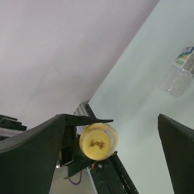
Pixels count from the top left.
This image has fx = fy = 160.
Query: How much reach is still needed along the approach axis to get level with the blue-labelled bottle near (183,68)?
Result: roughly 0.273 meters
Query: Is the target, the yellow cap near (98,141), left or right of where the fingers are?
Result: left
Query: In this picture, the blue-labelled bottle near (183,68) is left of the gripper or right?
Result: right
